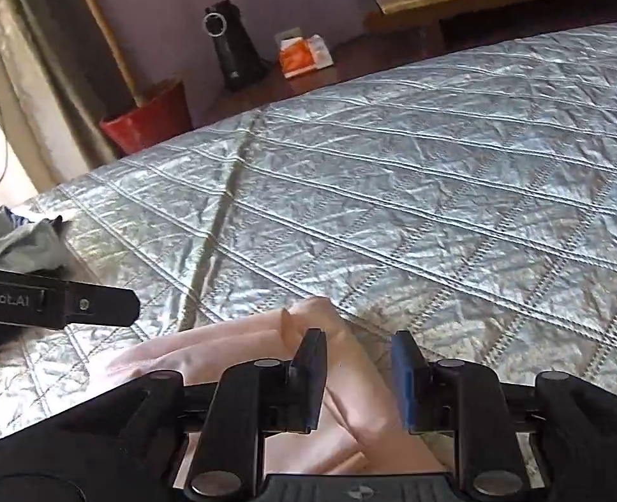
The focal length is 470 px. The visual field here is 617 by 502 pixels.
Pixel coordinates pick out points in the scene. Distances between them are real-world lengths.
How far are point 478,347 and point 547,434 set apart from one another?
18.2cm

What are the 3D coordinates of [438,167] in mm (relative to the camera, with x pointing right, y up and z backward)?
(111, 71, -393)

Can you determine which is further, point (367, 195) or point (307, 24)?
point (307, 24)

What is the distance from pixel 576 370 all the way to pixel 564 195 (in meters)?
0.153

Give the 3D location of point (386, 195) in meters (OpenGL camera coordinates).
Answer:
(0.064, 0.046, -0.389)

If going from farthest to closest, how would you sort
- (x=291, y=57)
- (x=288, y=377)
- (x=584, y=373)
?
1. (x=291, y=57)
2. (x=584, y=373)
3. (x=288, y=377)

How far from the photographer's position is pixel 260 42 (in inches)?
57.21

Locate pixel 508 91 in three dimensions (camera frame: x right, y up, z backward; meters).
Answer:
(0.214, 0.173, -0.461)

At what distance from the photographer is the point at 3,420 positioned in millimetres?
334

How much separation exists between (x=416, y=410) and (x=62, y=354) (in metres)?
0.376

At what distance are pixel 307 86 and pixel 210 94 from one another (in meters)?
0.528

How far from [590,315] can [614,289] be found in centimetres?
2.5

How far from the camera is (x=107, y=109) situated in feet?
5.072

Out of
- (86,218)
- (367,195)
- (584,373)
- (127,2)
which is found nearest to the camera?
(584,373)

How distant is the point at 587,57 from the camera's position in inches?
18.53

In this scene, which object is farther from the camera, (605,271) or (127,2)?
(127,2)

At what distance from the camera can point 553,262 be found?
0.267 meters

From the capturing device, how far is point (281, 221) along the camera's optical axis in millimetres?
417

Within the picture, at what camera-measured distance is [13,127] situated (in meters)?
1.205

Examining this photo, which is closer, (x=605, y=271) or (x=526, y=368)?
(x=526, y=368)

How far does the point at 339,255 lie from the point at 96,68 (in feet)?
4.942

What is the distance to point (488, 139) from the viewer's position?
0.401 meters

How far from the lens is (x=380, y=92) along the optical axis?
1.832ft
